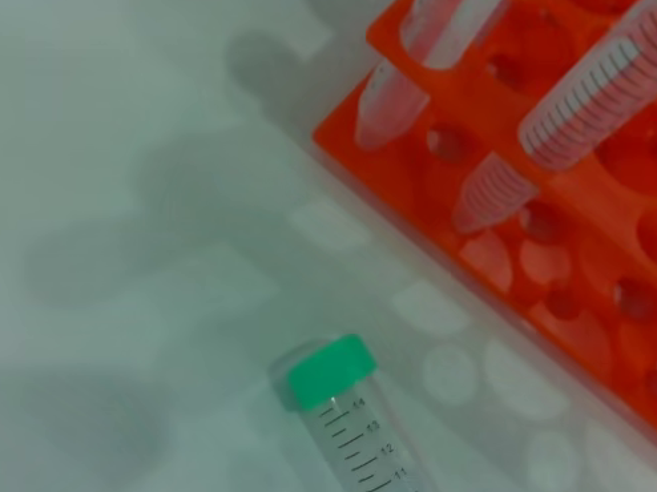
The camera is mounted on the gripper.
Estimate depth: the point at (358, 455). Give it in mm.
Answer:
197 millimetres
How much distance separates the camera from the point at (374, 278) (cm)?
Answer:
21.8 centimetres
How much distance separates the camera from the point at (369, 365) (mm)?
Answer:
195 millimetres
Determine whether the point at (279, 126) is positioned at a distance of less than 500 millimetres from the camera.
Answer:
Yes
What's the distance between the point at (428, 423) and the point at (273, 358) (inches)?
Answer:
1.7 inches
